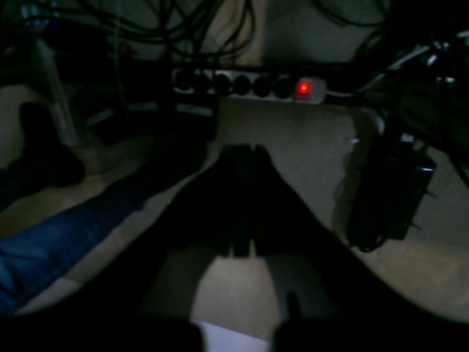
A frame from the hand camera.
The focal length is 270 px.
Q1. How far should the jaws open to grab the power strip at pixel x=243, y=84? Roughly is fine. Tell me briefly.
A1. Best guess: 5 cm.

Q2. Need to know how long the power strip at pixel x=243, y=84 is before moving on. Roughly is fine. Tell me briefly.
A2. Probably 30 cm.

